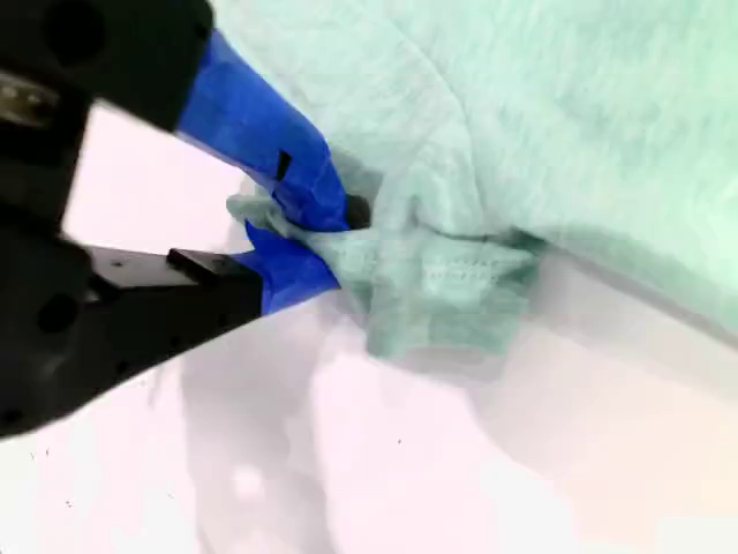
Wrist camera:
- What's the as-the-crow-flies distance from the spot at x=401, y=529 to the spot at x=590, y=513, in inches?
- 1.9 inches
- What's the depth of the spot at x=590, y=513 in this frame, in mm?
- 93 millimeters
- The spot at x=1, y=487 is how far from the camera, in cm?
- 25.2 centimeters
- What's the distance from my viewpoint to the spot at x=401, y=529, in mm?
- 120 millimeters
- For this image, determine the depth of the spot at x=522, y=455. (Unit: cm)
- 9.9 centimeters
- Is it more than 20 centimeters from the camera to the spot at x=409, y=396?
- No
